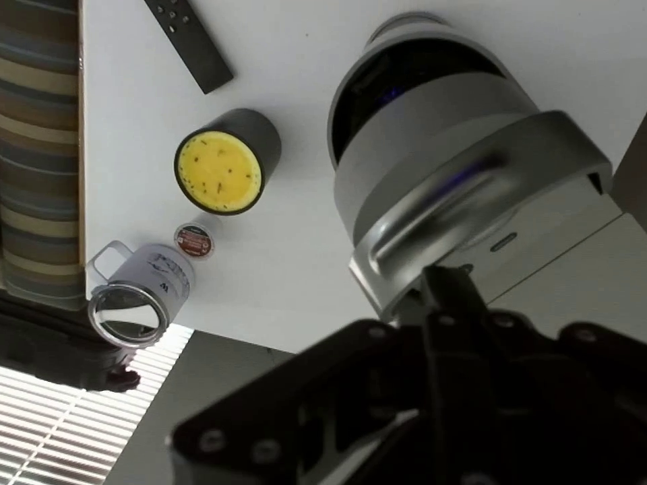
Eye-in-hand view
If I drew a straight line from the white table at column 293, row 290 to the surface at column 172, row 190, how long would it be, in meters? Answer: About 0.196 m.
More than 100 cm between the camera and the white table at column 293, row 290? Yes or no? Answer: No.
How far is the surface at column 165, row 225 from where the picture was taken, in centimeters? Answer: About 64.1 cm.
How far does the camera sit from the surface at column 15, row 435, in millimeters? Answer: About 1036 mm.
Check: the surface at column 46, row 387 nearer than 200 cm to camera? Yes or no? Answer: Yes.
